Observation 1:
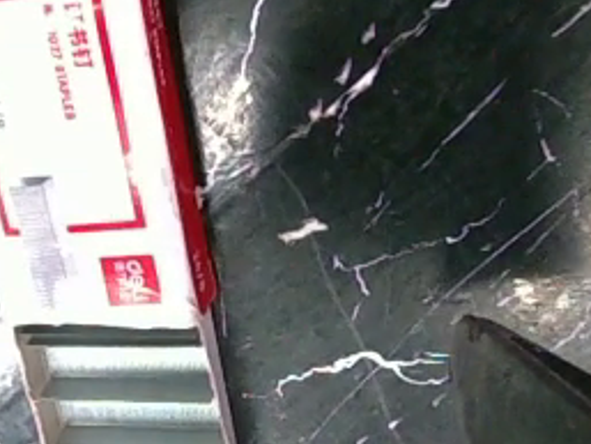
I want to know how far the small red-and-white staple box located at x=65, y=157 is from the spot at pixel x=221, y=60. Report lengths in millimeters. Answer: 31
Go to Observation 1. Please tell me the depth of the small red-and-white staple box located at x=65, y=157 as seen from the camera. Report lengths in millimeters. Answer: 149
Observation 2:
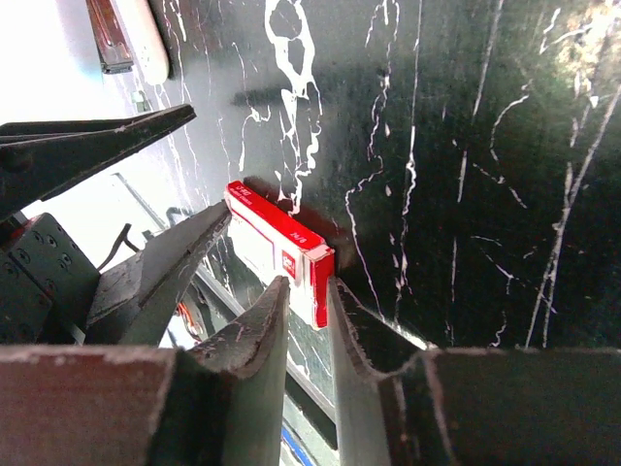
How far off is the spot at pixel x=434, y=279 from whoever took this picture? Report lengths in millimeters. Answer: 106
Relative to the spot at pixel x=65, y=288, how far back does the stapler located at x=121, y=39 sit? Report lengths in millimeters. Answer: 43
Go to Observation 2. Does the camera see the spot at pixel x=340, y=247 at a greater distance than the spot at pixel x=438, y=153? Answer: yes
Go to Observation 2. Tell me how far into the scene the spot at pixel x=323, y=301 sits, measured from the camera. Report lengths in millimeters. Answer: 151
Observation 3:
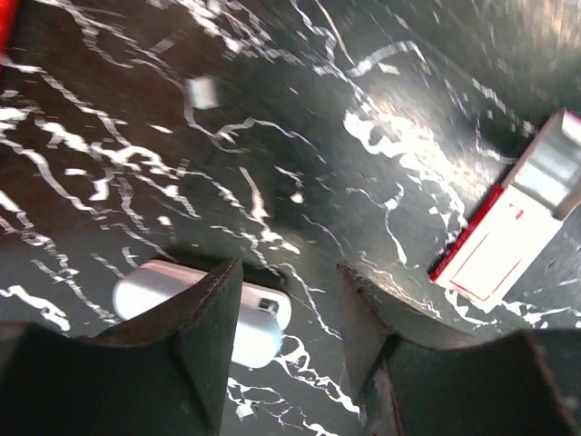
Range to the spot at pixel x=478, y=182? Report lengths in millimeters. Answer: 208
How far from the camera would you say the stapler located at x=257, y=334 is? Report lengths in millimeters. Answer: 193
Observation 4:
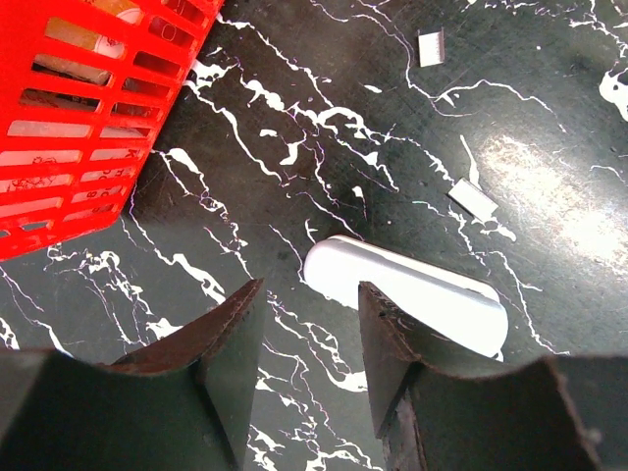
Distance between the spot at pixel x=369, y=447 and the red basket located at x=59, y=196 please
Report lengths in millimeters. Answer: 242
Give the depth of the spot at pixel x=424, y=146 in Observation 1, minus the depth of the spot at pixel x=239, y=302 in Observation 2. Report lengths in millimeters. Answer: -124
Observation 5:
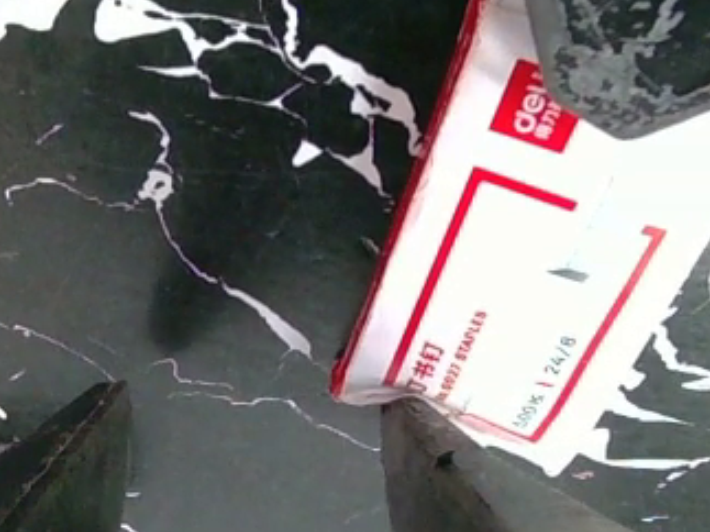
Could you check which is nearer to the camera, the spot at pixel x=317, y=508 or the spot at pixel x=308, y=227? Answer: spot at pixel x=308, y=227
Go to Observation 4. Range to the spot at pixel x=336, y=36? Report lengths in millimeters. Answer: 221
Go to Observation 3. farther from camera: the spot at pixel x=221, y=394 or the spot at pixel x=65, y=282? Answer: spot at pixel x=65, y=282
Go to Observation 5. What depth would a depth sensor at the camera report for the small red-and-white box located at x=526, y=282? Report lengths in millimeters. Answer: 123
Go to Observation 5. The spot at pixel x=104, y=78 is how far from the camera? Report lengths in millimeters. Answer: 129
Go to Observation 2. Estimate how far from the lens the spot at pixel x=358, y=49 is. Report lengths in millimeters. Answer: 97
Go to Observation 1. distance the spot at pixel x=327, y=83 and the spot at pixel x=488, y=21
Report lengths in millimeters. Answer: 27
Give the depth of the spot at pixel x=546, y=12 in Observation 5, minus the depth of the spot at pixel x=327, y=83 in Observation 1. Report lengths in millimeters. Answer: -70
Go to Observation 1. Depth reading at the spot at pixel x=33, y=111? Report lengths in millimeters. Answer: 146
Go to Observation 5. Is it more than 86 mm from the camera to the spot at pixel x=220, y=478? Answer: yes
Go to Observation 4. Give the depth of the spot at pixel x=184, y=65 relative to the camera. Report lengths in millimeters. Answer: 229
